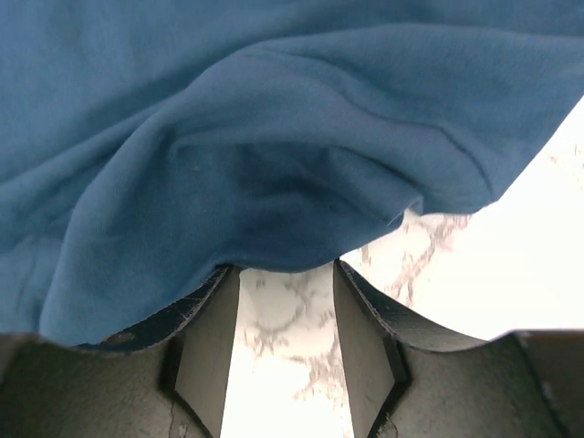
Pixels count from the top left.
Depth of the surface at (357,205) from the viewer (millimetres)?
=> 145 millimetres
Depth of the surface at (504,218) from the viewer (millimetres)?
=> 158 millimetres
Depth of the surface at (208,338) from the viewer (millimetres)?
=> 91 millimetres
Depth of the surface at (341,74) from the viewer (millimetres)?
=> 137 millimetres
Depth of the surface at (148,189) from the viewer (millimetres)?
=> 141 millimetres
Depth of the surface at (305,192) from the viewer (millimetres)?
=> 147 millimetres
